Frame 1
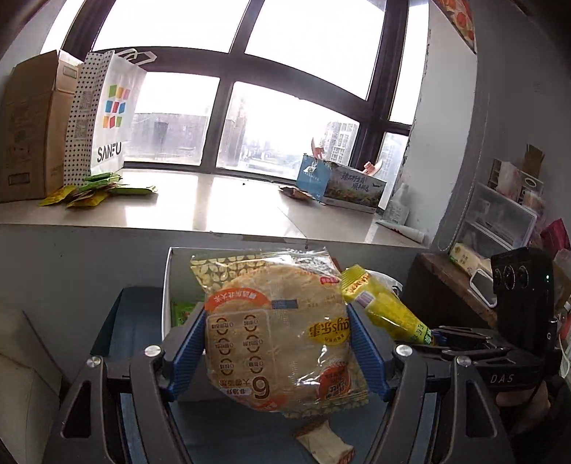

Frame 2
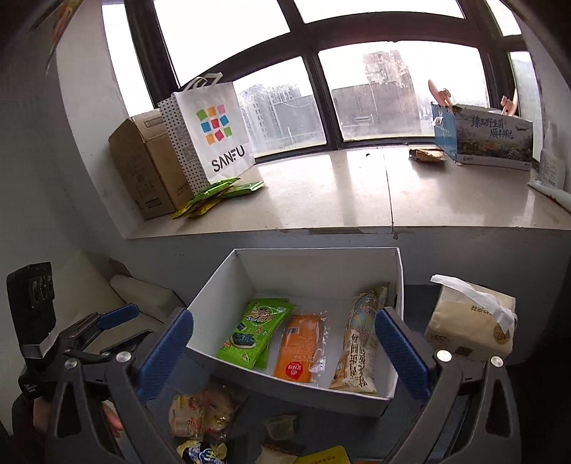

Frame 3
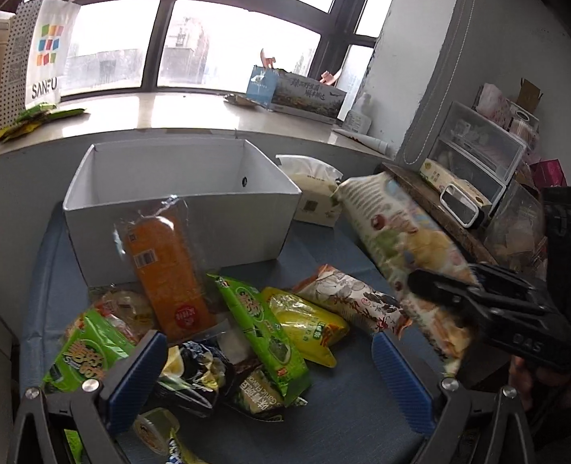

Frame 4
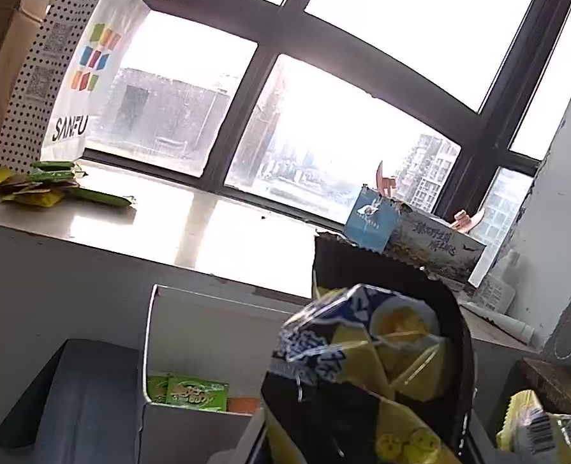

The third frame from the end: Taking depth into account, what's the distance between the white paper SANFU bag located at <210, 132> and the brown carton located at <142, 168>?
approx 280 millimeters
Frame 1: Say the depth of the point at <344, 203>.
867 millimeters or so.
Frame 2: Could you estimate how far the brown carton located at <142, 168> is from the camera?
Close to 629 millimeters.
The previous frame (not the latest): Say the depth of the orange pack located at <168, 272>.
It's about 222 millimeters away.
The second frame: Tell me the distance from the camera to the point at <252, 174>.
I'd estimate 795 millimeters.
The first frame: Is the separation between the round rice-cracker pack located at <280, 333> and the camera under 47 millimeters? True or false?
False
